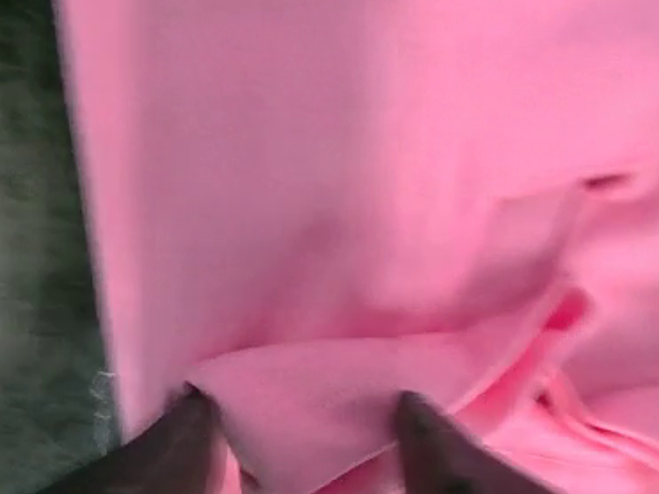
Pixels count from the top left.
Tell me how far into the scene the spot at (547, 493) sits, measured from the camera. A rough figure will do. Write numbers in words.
Eighty-eight millimetres.
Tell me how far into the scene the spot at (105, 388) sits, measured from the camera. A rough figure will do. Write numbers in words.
One hundred sixty-seven millimetres.
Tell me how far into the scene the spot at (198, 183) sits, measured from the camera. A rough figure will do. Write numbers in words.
One hundred fifty-one millimetres.
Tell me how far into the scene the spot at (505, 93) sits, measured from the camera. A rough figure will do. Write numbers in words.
One hundred fifty-eight millimetres.
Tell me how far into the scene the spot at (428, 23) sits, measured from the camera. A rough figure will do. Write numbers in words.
One hundred forty-nine millimetres.
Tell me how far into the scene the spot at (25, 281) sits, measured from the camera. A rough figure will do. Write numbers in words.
One hundred fifty-four millimetres.
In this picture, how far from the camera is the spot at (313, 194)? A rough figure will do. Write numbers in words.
One hundred fifty-six millimetres.
